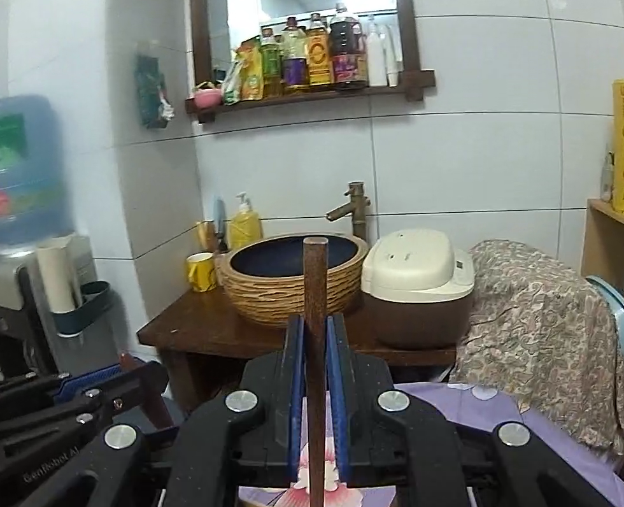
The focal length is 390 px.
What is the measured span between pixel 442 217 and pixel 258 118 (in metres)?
0.643

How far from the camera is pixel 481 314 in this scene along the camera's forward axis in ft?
2.654

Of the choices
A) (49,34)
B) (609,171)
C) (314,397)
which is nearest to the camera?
(314,397)

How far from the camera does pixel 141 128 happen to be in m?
0.965

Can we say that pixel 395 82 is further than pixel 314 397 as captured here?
Yes

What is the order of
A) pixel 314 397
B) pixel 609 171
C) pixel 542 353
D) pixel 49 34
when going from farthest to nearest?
pixel 609 171, pixel 49 34, pixel 542 353, pixel 314 397

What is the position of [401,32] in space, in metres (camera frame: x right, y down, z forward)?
(0.255, -0.620, 0.960)

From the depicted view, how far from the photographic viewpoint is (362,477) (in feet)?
0.215

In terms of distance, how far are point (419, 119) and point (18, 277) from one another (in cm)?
114.7

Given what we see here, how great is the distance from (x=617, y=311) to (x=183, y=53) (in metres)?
1.511

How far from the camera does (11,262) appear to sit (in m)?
0.749

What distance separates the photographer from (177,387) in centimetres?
106.1

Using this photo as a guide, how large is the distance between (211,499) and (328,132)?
1.154m

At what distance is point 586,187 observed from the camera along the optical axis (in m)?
0.988

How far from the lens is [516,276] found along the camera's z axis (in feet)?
2.594

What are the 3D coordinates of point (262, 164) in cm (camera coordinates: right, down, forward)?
(-15.7, -28.0, 121.0)

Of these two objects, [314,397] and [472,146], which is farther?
[472,146]

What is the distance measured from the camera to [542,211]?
1.050m

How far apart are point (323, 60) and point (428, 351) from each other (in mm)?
789

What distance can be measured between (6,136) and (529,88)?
55.87 inches

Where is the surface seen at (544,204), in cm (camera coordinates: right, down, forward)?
(71.3, -14.0, 104.1)

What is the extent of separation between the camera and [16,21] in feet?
2.678

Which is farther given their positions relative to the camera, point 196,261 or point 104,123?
point 196,261
